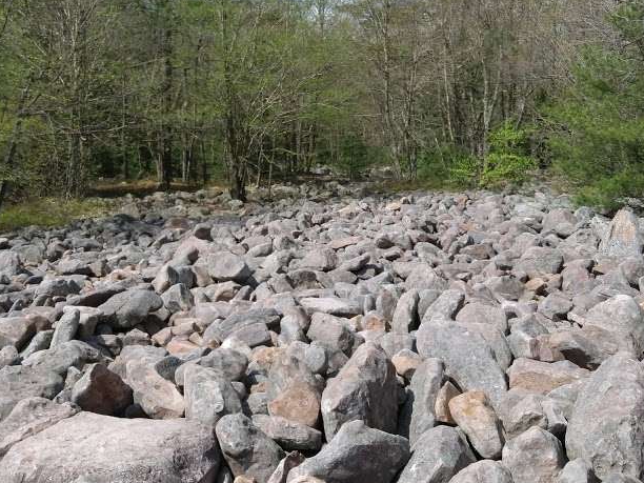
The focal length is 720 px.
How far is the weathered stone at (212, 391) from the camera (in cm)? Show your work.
Edge pixels: (212, 368), (212, 426)
True size: about 23.7 cm
Apparent size = 426 - 368 = 58 px
Depth = focal length * true size / apparent size = 720 * 23.7 / 58 = 294.2 cm
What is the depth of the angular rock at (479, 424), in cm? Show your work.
Edge pixels: (461, 393), (498, 457)
True size: about 28.7 cm
Apparent size = sqrt((498 - 461)^2 + (457 - 393)^2) = 74 px
Depth = focal length * true size / apparent size = 720 * 28.7 / 74 = 279.2 cm
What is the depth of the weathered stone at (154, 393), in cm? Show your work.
Edge pixels: (127, 363), (181, 417)
True size: about 33.1 cm
Apparent size = sqrt((181 - 127)^2 + (417 - 363)^2) = 76 px
Depth = focal length * true size / apparent size = 720 * 33.1 / 76 = 313.6 cm
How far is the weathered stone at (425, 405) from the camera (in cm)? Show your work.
Edge pixels: (428, 358), (414, 442)
True size: about 36.0 cm
Apparent size = sqrt((428 - 414)^2 + (442 - 358)^2) = 85 px
Depth = focal length * true size / apparent size = 720 * 36.0 / 85 = 304.9 cm
